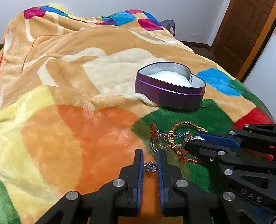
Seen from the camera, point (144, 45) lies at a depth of 33 centimetres.
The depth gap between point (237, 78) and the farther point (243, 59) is 40 centimetres.
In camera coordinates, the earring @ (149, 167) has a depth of 13 centimetres.
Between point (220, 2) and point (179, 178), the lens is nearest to point (179, 178).
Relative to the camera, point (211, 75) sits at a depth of 30 centimetres.
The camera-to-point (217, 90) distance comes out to 26 centimetres.
